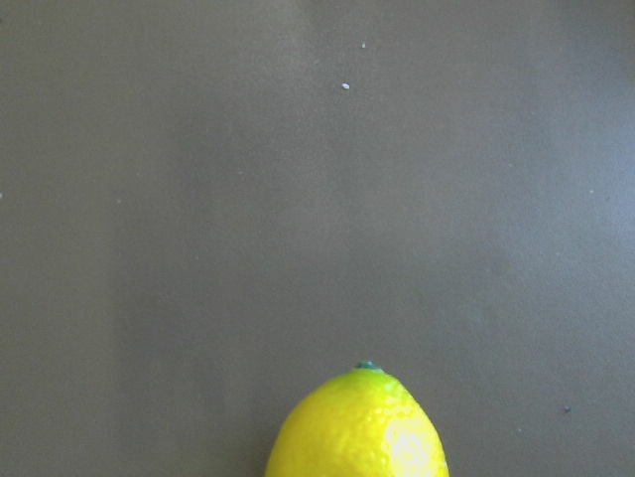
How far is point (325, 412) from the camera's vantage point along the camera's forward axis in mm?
142

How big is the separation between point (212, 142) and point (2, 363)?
0.130 meters

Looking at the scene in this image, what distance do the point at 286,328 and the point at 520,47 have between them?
0.174 meters

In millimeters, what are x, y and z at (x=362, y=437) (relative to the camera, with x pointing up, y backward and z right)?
(-59, -136, 13)

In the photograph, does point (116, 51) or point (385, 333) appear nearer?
point (385, 333)

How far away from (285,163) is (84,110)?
0.329 feet

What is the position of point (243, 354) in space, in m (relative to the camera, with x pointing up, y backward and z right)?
(-0.049, -0.192, -0.031)

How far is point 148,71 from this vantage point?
223mm

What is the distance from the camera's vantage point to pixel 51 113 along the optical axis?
0.719 ft

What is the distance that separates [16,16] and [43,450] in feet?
0.686

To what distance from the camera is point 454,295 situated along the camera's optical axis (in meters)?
0.195

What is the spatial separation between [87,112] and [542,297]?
22.3cm

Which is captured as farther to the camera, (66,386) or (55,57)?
(55,57)

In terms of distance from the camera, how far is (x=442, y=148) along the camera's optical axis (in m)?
0.211

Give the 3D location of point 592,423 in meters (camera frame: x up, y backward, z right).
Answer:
(-0.075, -0.183, 0.109)

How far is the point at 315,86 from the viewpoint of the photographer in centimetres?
21.9

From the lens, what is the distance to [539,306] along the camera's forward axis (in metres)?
0.194

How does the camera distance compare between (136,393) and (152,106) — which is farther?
(152,106)

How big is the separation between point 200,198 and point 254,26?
0.092 meters

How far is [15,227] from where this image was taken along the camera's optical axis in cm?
20.7

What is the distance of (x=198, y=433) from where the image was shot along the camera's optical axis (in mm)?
185
